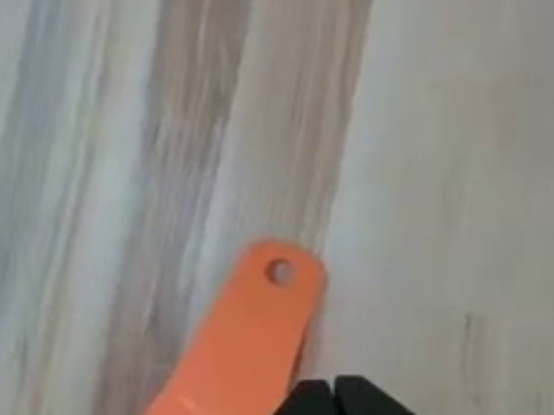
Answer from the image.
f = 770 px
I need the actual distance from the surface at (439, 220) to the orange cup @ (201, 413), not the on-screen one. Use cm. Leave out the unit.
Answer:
10.6
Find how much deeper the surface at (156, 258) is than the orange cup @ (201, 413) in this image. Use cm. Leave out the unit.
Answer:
3.9
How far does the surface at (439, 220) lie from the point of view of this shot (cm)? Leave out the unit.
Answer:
26.9
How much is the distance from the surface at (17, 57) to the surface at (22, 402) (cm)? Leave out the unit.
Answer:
13.4
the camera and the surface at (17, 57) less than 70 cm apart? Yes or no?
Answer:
yes
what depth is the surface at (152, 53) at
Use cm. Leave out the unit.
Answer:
29.5
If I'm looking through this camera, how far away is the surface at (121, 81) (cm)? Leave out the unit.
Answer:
29.5
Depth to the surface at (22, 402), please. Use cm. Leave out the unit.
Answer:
28.2
